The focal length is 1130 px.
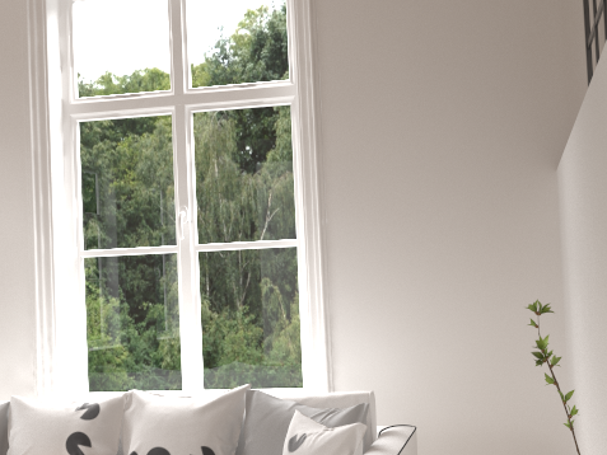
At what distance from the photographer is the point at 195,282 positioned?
4.68 meters

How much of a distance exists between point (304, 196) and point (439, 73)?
0.70 meters

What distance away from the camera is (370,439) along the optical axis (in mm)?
3800

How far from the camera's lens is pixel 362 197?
14.4 ft

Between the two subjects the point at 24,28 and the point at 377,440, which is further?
the point at 24,28

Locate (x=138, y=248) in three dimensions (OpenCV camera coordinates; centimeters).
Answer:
(-70, 9, 474)

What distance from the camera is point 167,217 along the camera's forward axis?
474cm

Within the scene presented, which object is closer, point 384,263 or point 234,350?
point 384,263

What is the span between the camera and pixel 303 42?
4.48 metres

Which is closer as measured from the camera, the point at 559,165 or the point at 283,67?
the point at 559,165

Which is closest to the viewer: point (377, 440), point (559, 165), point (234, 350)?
point (377, 440)

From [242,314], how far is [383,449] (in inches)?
54.6

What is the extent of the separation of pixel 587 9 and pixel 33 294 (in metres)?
2.41

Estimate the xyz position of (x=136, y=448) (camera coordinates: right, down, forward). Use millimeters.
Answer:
(-555, 735, 3724)

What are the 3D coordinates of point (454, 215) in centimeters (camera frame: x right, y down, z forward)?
(57, -5, 432)

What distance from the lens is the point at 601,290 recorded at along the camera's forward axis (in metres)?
2.39

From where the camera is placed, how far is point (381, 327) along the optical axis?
14.3 feet

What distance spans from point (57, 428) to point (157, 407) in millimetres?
350

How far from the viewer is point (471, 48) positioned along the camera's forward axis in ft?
14.2

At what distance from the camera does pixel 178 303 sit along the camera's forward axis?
15.5ft

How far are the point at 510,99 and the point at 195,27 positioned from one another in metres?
1.37

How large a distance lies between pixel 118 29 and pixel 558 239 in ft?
6.67

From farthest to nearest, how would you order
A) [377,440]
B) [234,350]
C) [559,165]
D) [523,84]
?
[234,350] > [523,84] > [559,165] > [377,440]
